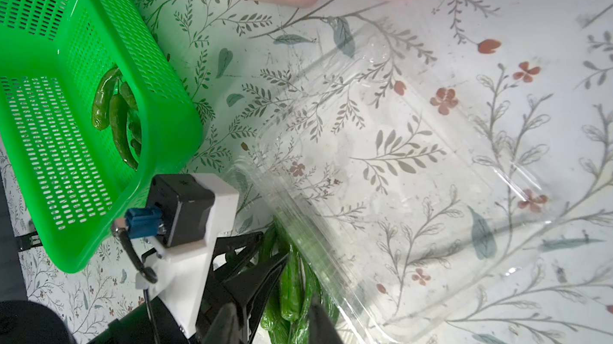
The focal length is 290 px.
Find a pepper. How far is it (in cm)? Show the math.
Pixel: (103, 94)
Opposite edges: (96, 128), (111, 68)
Size in pixels = √((111 − 96)² + (128 − 68)²) = 62 px
Physical size ≈ 8.2 cm
Depth = focal length × physical size / size in pixels = 290 × 8.2 / 62 = 38.4 cm
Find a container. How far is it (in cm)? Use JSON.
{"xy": [390, 179], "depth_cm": 23.0}
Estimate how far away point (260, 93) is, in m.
0.289
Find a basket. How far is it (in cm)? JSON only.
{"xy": [60, 21], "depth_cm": 44.9}
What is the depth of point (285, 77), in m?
0.273
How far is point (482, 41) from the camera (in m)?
0.193
